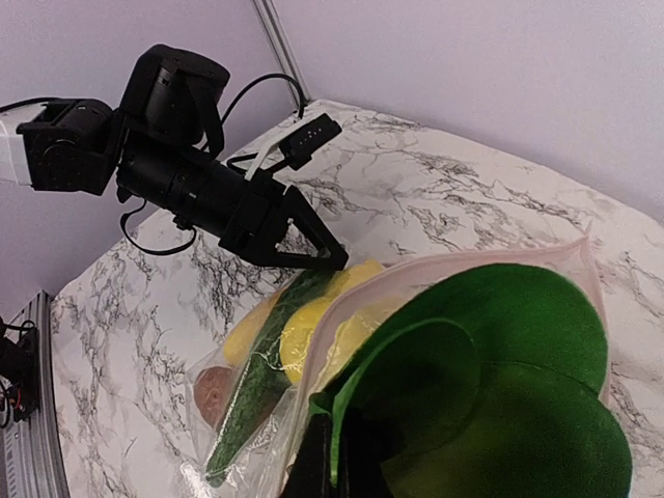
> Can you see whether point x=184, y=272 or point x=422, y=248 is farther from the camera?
point x=184, y=272
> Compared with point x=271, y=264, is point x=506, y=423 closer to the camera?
yes
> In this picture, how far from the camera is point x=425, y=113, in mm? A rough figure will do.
526 mm
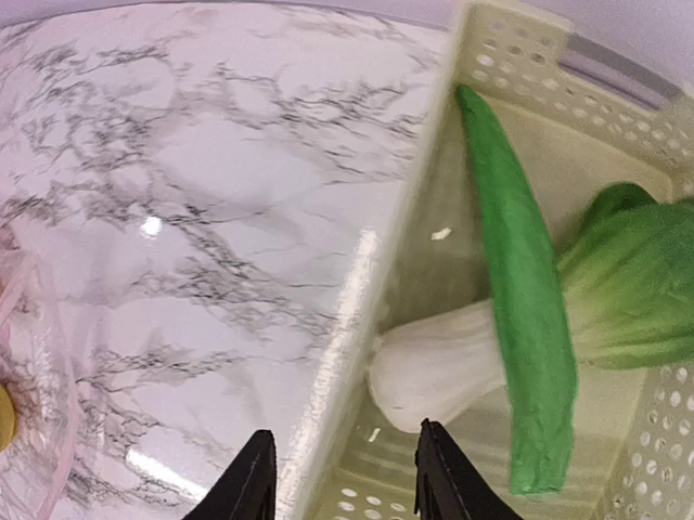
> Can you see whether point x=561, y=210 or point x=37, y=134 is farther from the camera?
point x=37, y=134
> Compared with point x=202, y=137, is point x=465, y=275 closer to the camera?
yes
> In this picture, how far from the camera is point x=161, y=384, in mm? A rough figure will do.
227 mm
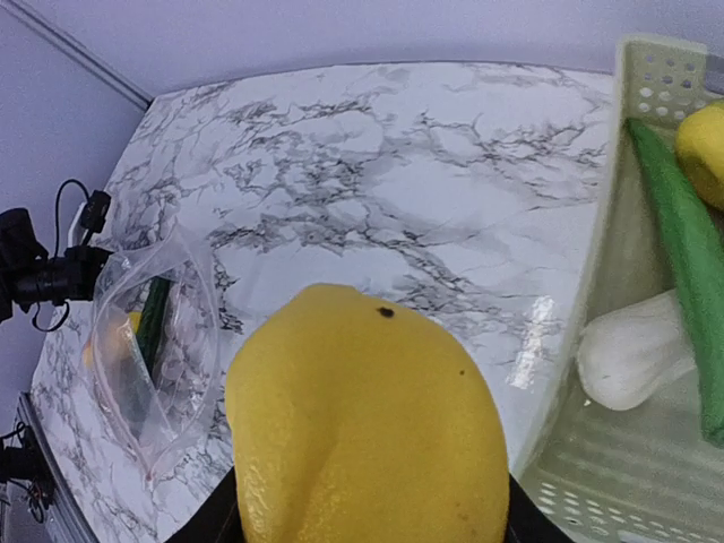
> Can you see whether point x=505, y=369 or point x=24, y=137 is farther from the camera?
point x=24, y=137
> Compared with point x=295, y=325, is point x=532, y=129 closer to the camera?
no
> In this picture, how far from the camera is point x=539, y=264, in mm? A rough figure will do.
247 mm
